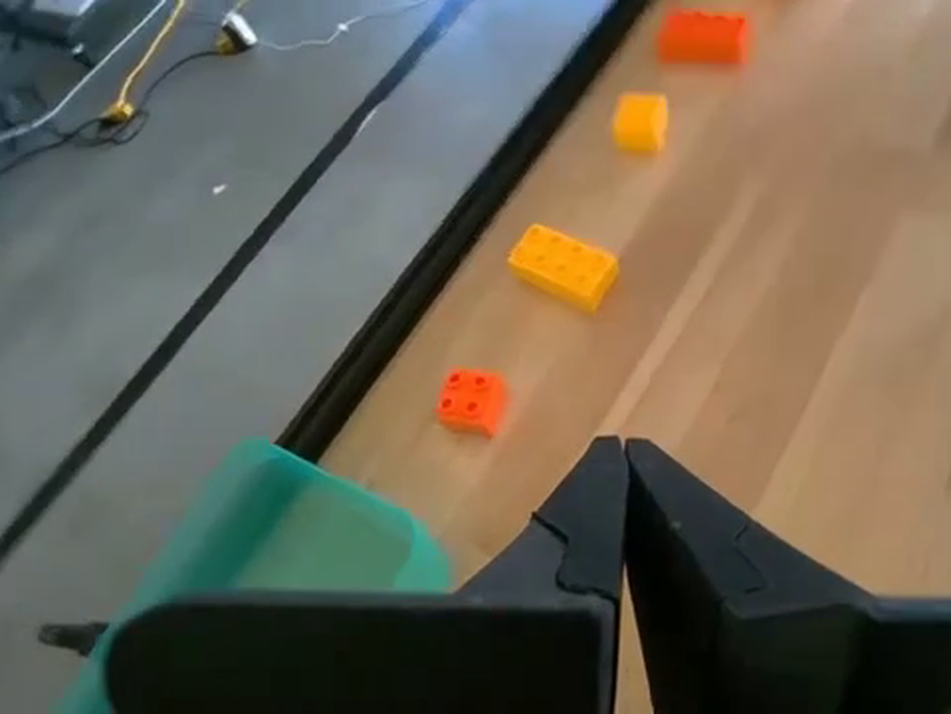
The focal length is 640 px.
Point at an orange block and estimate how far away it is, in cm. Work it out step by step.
Location: (472, 393)
Edges: (439, 394), (504, 406)
Span in the image = √((504 - 439)² + (406 - 394)²) = 66 px
True span ≈ 3.8 cm
Depth = focal length · true span / span in the image = 640 · 3.8 / 66 = 36.8 cm
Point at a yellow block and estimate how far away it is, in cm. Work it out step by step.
Location: (565, 266)
Edges: (549, 292), (575, 240)
Span in the image = √((575 - 549)² + (292 - 240)²) = 58 px
True span ≈ 3.7 cm
Depth = focal length · true span / span in the image = 640 · 3.7 / 58 = 40.8 cm
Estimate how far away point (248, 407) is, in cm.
143.9
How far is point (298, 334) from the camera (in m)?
1.511
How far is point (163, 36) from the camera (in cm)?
236.0
